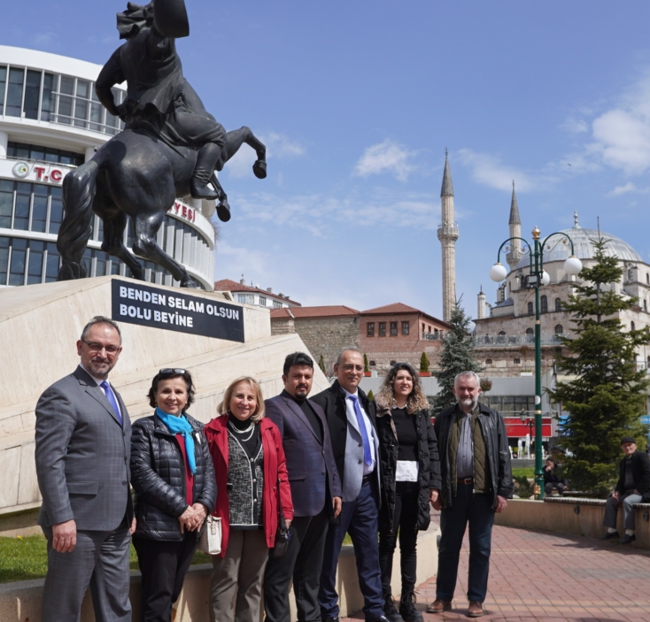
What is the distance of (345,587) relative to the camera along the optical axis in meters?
6.47

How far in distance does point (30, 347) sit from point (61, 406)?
523 centimetres

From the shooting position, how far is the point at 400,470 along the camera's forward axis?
20.0 ft

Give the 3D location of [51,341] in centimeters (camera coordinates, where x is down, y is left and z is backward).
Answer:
(33, 295, -893)

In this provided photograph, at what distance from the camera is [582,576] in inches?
350

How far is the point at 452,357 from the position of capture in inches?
1572

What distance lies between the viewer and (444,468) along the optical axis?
667cm

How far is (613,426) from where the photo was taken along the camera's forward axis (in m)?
25.1

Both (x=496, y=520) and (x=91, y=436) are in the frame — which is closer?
(x=91, y=436)

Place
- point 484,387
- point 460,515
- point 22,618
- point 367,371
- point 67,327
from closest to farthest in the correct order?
point 22,618
point 460,515
point 67,327
point 484,387
point 367,371

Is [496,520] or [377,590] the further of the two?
[496,520]

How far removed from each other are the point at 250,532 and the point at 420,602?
2.76m

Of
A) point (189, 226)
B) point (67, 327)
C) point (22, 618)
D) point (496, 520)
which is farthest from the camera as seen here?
point (189, 226)

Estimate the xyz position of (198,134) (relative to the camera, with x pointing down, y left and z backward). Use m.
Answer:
(-2.32, 1.65, -10.80)

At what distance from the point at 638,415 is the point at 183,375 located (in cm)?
2334

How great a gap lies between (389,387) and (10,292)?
6.12 metres

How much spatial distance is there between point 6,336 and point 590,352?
21.1m

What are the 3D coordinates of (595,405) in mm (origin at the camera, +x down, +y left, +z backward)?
(2874, -8207, -25057)

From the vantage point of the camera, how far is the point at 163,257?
10.4 meters

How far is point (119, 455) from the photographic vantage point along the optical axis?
4.00 m

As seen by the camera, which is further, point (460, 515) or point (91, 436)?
point (460, 515)

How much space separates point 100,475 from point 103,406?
327 mm

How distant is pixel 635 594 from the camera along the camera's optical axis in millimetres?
7638
